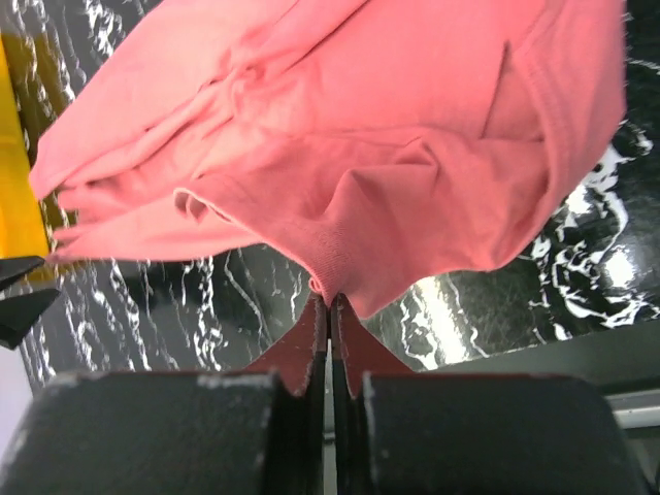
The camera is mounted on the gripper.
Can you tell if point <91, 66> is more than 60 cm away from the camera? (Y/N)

N.

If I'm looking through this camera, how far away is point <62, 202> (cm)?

About 48.6 cm.

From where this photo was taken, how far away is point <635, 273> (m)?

About 0.207 m.

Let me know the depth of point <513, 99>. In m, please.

About 0.222 m.

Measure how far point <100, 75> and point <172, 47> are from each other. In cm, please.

About 12.9 cm.

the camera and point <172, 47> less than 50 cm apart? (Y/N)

Y.

